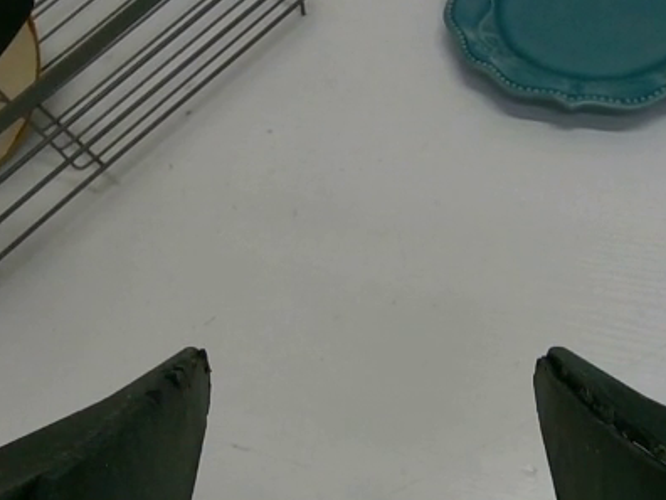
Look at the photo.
### Please tell me the depth of the teal plate at column 607, row 0 as seen from the camera.
A: 19.8 cm B: 42.7 cm
B

### How far back from the lens is the spot at column 380, row 29?
A: 24.4 cm B: 12.5 cm C: 93.9 cm D: 47.9 cm
D

### What's the range from the camera to the spot at column 471, row 90?
A: 73.3 cm B: 43.0 cm
B

### Which is farther away in this picture, the spot at column 63, row 431 or the spot at column 495, row 202?
A: the spot at column 495, row 202 B: the spot at column 63, row 431
A

